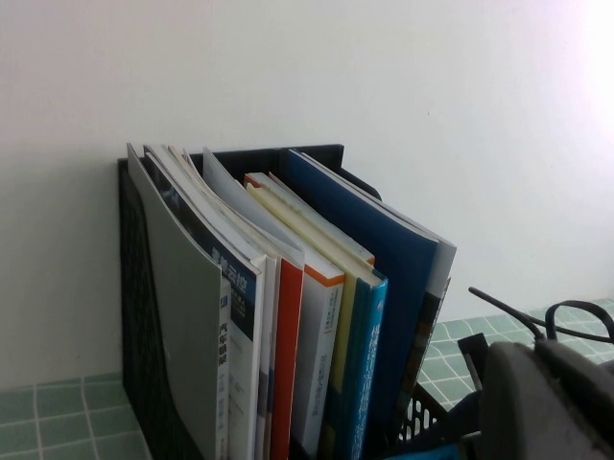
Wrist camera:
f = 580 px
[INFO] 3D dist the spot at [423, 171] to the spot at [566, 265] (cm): 41.3
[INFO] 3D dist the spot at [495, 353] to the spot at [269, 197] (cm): 43.7
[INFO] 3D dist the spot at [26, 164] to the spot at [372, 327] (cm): 34.3
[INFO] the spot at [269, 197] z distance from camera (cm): 53.7
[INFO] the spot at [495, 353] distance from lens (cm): 11.0
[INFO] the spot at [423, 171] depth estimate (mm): 754
